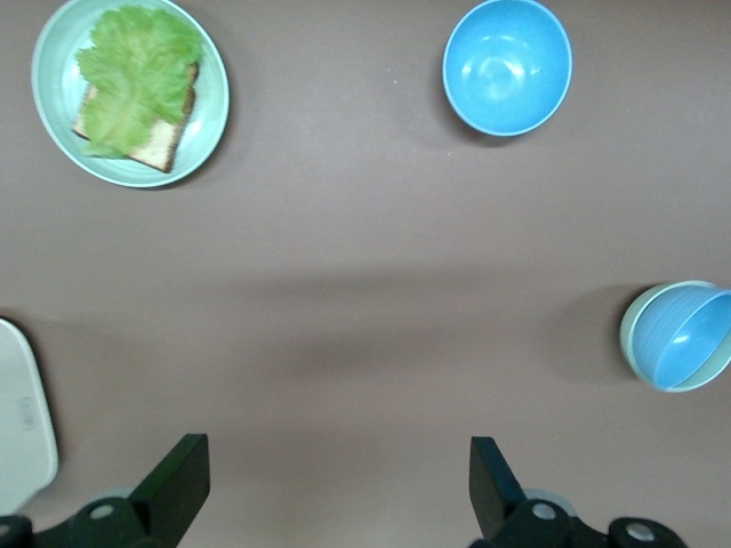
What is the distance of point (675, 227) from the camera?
0.538 m

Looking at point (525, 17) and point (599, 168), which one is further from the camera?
point (599, 168)

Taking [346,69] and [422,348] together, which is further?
[422,348]

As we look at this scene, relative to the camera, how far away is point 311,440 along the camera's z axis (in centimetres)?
57.0

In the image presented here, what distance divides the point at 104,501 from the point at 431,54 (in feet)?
1.657

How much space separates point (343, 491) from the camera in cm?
58.7

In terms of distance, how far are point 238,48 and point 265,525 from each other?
59.6 centimetres

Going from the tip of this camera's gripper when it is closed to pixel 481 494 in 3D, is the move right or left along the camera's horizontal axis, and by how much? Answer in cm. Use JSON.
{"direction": "right", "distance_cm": 4.4}

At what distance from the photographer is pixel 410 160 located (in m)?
0.508

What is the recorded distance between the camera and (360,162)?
0.506 m

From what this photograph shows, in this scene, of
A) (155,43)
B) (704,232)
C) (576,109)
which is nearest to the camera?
(155,43)

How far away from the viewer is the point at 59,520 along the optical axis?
1.904ft

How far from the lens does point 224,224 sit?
51.3 centimetres

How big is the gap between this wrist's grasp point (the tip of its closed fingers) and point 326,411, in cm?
41.5

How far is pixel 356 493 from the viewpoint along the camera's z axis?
0.589m

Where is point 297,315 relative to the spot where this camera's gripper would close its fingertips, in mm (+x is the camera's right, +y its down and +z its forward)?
(-76, -18, 371)

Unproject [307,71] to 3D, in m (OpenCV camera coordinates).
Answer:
(-0.068, -0.229, 0.486)

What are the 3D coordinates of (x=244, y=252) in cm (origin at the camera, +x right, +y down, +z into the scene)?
(-14.6, -3.1, 51.9)

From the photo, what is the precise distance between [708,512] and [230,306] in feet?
2.328

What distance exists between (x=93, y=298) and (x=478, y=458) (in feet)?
1.748

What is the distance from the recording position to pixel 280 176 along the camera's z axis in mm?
506

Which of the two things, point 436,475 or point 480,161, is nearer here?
point 480,161

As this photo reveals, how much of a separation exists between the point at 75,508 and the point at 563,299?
687mm

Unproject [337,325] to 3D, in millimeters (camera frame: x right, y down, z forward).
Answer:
(-38, 57, 540)

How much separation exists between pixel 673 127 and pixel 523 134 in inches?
6.98

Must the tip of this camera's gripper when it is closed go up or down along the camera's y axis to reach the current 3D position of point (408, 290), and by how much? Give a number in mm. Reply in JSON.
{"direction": "up", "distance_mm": 48}

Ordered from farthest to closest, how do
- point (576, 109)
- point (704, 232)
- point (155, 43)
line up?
1. point (704, 232)
2. point (576, 109)
3. point (155, 43)
